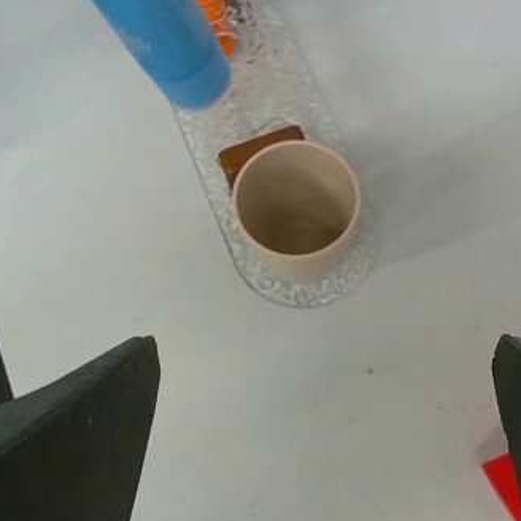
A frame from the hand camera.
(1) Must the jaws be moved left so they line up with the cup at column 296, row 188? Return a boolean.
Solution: True
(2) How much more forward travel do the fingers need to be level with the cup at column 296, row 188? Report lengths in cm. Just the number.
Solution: 24.1
